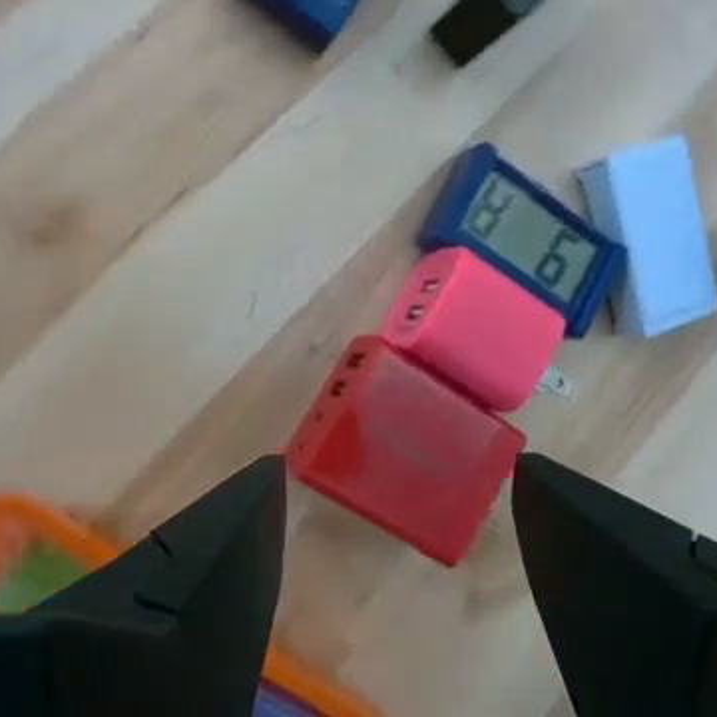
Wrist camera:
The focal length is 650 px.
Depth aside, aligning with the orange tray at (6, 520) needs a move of 9.7 cm left and 3.8 cm down.
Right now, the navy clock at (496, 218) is 11.1 cm from the gripper tips.
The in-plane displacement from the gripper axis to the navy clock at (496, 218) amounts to 3.5 cm right and 3.1 cm up.
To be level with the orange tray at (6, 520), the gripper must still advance 4.3 cm.
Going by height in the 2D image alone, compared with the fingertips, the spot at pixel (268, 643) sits lower.
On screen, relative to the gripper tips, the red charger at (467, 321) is higher.
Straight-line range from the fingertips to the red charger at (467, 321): 7.2 cm.
